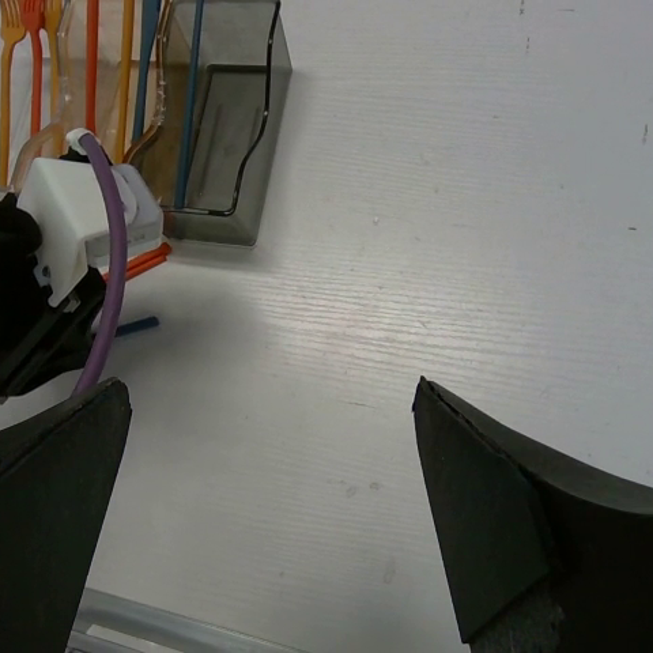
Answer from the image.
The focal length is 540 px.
<question>How much lateral travel brings the tool tip in line with the long orange utensil at (12, 30)?</question>
<answer>Left by 210mm</answer>
<question>what's the forward distance to the long orange utensil at (12, 30) from the fingertips along the gripper's pointing direction</question>
<answer>Around 350mm</answer>
